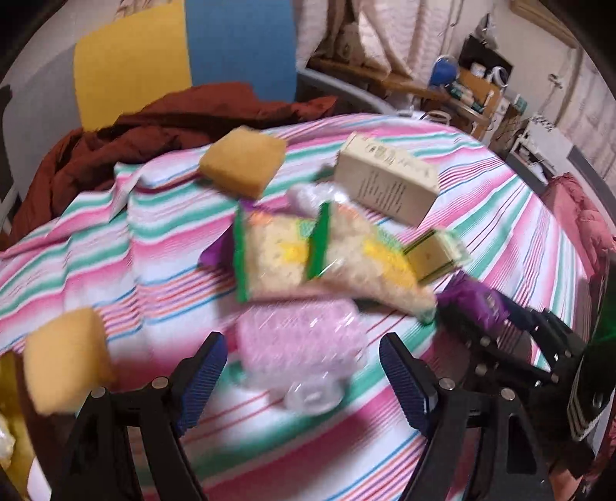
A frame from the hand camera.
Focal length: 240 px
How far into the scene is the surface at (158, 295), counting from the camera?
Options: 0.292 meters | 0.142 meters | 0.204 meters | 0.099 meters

0.142 meters

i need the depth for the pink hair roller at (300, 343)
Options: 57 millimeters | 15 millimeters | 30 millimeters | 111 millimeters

111 millimeters

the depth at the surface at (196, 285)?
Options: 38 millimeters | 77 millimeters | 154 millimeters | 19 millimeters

154 millimeters

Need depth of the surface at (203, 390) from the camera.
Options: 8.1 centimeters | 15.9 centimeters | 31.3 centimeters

8.1 centimeters

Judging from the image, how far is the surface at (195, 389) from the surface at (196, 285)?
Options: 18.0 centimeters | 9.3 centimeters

9.3 centimeters

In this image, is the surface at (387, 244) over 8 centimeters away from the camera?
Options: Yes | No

Yes

